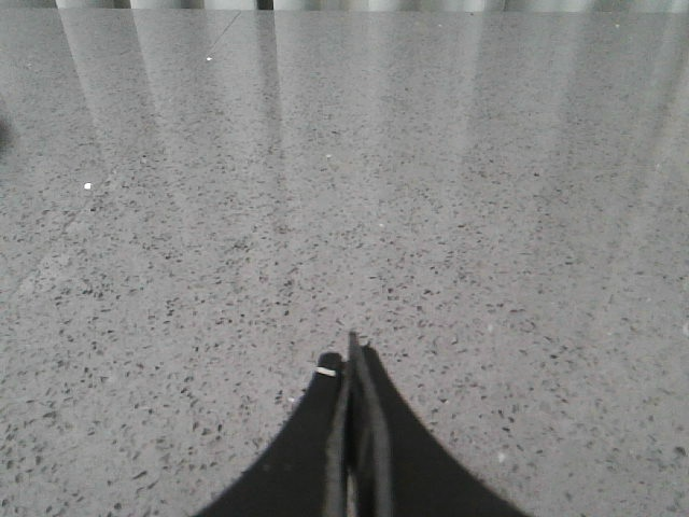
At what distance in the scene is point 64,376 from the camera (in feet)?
0.581

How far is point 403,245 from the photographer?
0.239 meters

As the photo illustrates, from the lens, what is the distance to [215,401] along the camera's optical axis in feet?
0.554

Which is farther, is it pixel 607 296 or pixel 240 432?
pixel 607 296

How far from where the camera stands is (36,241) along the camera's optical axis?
24.1 cm

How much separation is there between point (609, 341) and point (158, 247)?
187 millimetres

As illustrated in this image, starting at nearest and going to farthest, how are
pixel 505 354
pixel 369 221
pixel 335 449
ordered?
pixel 335 449
pixel 505 354
pixel 369 221

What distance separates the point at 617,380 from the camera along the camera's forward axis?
6.94 inches

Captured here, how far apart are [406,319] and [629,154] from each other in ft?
0.665

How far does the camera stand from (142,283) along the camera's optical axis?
0.711 feet

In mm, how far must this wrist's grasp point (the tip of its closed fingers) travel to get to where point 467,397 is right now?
68

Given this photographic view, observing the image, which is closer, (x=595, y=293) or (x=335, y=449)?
(x=335, y=449)

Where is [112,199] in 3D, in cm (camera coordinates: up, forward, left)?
(2.4, 27.1, 11.6)

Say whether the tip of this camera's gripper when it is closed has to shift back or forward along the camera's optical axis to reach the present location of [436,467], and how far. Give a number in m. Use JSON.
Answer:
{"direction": "back", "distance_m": 0.046}

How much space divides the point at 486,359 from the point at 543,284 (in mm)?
51

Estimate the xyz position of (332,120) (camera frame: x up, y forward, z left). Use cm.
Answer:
(8.6, 36.1, 0.6)

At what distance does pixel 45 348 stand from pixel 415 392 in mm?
129

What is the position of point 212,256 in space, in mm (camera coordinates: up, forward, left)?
(-5, 232, 56)

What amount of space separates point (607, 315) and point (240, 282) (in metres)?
0.143

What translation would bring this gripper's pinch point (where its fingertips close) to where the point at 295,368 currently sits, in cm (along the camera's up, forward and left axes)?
(-1.0, 6.4, 1.8)

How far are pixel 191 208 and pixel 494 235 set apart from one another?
5.81 inches

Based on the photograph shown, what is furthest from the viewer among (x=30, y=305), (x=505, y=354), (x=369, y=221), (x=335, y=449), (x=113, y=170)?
(x=113, y=170)

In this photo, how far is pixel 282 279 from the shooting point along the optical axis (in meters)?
0.219

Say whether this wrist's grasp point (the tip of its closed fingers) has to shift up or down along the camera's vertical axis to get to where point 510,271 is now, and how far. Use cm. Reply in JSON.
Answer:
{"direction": "up", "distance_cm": 2.1}

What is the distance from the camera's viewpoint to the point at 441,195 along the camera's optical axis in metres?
0.277

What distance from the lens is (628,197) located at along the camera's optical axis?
27.4cm

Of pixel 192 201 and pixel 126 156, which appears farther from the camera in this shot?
pixel 126 156
